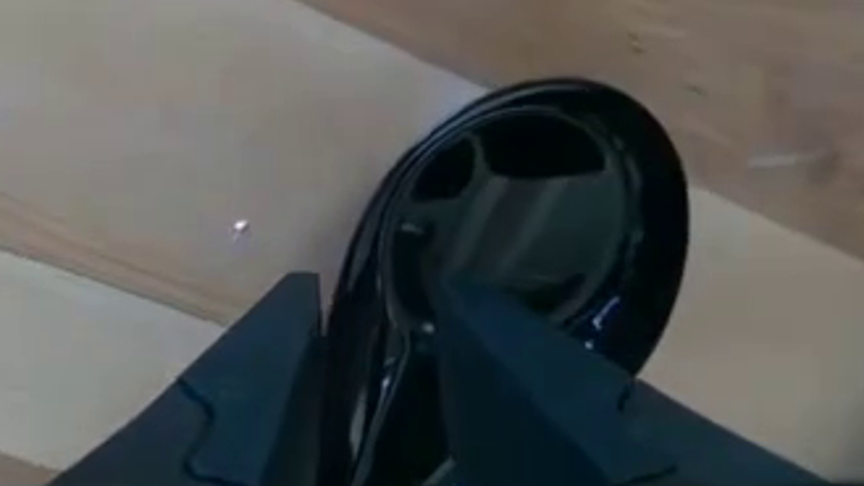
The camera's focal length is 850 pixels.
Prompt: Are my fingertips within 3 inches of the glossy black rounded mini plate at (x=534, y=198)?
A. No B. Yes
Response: B

